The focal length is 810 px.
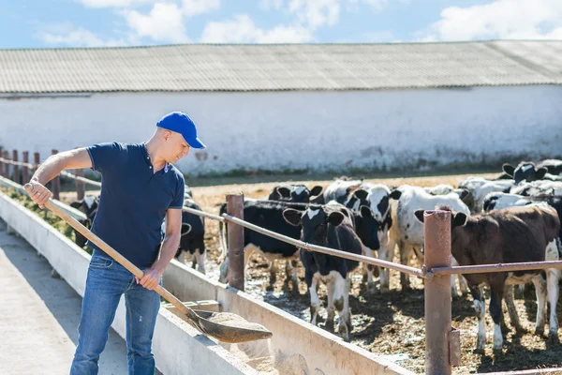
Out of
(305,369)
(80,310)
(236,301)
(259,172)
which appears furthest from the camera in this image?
(259,172)

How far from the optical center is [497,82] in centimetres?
3397

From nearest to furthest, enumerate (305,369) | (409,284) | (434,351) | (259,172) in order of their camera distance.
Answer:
(434,351)
(305,369)
(409,284)
(259,172)

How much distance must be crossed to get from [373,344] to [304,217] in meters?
1.77

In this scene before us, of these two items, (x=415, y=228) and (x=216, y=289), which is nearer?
(x=216, y=289)

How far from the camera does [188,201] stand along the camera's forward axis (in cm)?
1295

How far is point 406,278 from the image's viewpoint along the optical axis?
38.3 feet

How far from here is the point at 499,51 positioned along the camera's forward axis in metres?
39.7

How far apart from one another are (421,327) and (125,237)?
17.2 feet

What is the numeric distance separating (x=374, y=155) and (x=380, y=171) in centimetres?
71

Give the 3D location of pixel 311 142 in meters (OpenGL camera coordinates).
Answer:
(1.19, 1.74, -31.67)

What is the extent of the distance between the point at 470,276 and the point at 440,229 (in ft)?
14.3

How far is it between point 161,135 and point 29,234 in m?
9.88

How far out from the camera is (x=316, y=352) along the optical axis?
6336 millimetres

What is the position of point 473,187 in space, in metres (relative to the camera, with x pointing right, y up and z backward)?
(3.48, -0.01, -14.60)

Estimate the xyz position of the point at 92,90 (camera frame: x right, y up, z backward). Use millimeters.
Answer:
(-6963, 3576, -29812)

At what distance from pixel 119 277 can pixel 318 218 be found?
15.8 feet

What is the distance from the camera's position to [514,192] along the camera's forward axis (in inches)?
506

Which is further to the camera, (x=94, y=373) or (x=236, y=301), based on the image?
(x=236, y=301)

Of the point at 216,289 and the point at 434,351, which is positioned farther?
the point at 216,289

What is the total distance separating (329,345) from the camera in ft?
20.0

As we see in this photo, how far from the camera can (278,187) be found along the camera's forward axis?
14508 mm

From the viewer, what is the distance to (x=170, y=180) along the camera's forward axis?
5.21 m
